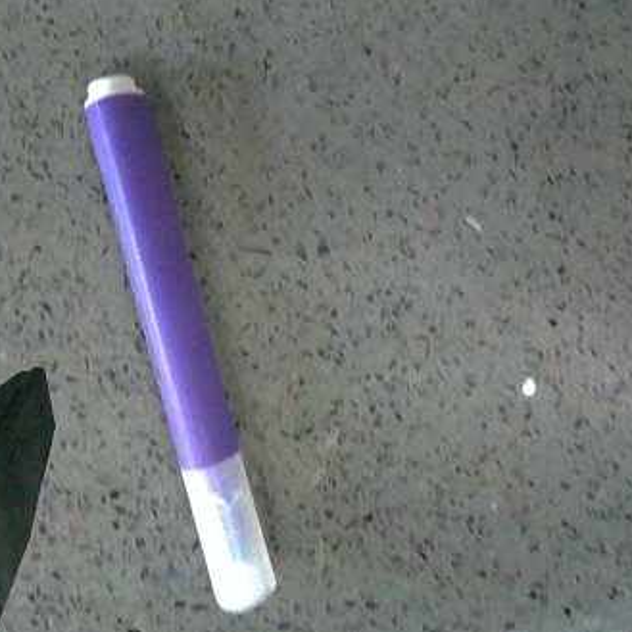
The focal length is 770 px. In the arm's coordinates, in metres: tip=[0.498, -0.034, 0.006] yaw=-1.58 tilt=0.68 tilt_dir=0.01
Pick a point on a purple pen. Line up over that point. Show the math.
Purple pen: at (120, 123)
Going straight down, the gripper lands at: (319, 384)
Error right in the image ≈ -0.050 m
Error up in the image ≈ 0.062 m
Image right, in the arm's axes = (cos(yaw), sin(yaw)) = (cos(-1.58), sin(-1.58)) = (-0.009, -1.000)
Image up, in the arm's axes = (-sin(yaw), cos(yaw)) = (1.000, -0.009)
Move = error right × image right + error up × image up = -0.050 × (-0.009, -1.000) + 0.062 × (1.000, -0.009) = (0.062, 0.049) m
Target = tip + move = (0.498, -0.034) + (0.062, 0.049) = (0.560, 0.015) m
Distance to move = √(0.062² + 0.049²) = 0.079 m
Already lined up (within 0.02 m)? 0.079 ≥ 0.02, so no
